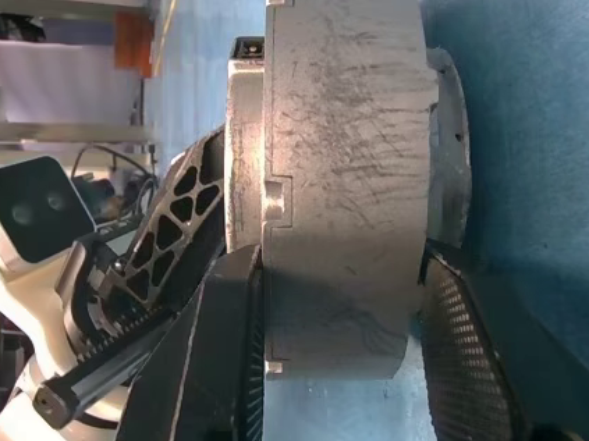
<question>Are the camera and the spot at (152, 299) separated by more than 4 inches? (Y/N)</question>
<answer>Y</answer>
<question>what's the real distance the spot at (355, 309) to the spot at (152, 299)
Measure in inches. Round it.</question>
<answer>It's about 3 inches.</answer>
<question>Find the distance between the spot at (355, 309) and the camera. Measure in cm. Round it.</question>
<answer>9 centimetres from the camera.</answer>
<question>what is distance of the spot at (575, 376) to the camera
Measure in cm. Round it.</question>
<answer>It's about 6 centimetres away.</answer>
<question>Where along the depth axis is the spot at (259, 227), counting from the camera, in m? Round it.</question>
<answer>0.10 metres, roughly.</answer>
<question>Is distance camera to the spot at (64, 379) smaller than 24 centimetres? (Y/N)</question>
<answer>Y</answer>
